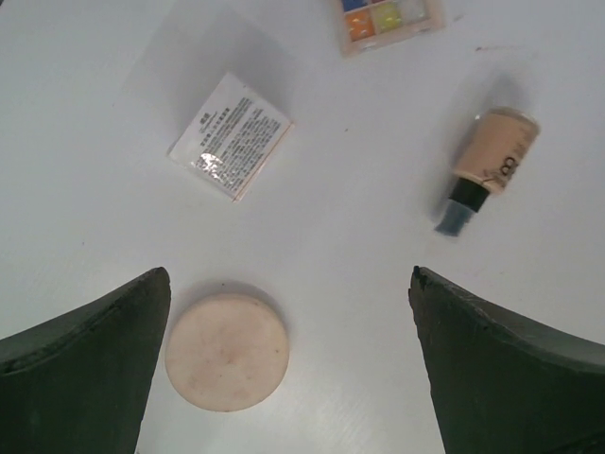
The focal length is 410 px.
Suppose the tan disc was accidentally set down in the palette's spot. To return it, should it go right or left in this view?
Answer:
left
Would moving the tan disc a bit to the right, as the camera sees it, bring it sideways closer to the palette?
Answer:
yes
